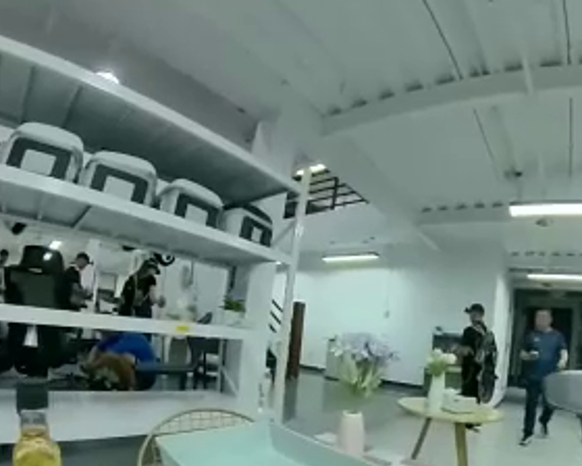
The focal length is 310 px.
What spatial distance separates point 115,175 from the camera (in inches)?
52.54

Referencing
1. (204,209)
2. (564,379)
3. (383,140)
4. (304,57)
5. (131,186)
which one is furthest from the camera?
(383,140)

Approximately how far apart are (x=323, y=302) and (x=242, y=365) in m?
3.647

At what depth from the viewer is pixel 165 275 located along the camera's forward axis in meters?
4.753

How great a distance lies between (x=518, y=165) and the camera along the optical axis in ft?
8.667

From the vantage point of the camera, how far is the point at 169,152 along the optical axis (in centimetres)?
166.4

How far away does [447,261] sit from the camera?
14.229 ft

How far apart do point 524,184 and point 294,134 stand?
240.3 cm

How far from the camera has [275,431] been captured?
364 mm

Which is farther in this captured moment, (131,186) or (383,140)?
(383,140)

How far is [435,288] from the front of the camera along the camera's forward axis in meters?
4.323

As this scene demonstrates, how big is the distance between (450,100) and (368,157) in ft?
4.135

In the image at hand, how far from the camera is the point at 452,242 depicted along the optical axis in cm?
436.0

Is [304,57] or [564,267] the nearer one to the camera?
[304,57]

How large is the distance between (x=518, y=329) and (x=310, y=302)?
11.950 feet

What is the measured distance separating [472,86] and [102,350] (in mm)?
3522

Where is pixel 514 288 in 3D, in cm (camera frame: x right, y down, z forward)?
(353.1, 68.6, 417.6)

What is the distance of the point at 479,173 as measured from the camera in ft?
9.804

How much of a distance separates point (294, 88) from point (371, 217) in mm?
2630

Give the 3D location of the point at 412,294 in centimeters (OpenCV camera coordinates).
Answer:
(183.3, 87.8, 450.8)

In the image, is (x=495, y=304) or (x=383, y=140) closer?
(x=383, y=140)

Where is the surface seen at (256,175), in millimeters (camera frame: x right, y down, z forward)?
(-183, -303, 1784)

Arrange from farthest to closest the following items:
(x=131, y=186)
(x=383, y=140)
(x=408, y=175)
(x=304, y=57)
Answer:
(x=408, y=175), (x=383, y=140), (x=304, y=57), (x=131, y=186)
